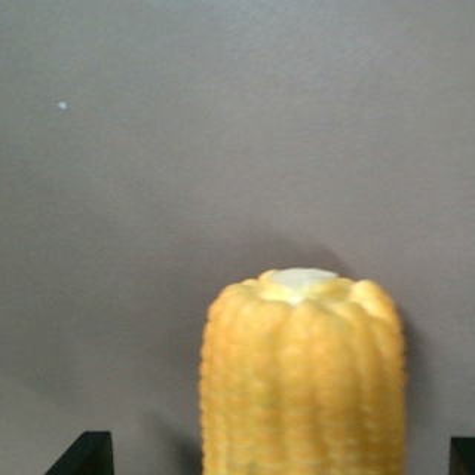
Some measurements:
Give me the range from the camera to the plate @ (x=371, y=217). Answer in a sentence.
I'd need a view that shows the plate, and this one doesn't.
